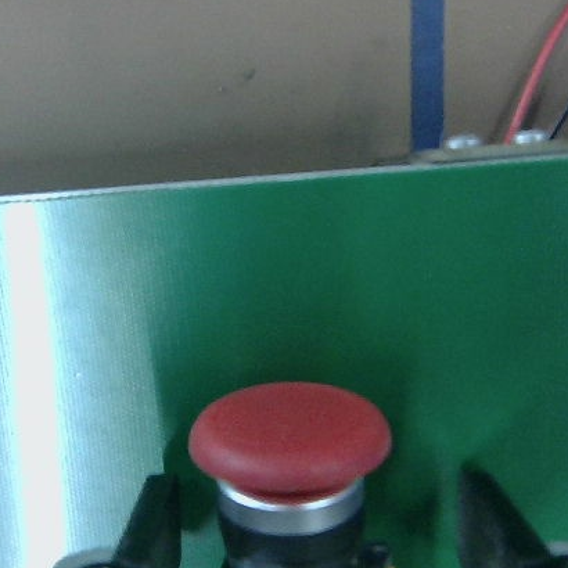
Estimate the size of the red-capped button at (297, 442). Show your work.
Physical span ~ 4.0 cm
Endpoints: (190, 442), (389, 442)
Span in the image = 389 - 190 = 199 px
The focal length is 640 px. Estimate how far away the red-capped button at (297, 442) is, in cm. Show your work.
Distance from the camera = focal length * physical span / span in the image = 640 * 4.0 / 199 = 12.9 cm
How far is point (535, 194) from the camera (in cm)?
13.3
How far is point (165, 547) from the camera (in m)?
0.126
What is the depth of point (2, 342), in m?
0.146
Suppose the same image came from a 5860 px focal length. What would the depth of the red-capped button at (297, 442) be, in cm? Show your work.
Distance from the camera = focal length * physical span / span in the image = 5860 * 4.0 / 199 = 117.8 cm
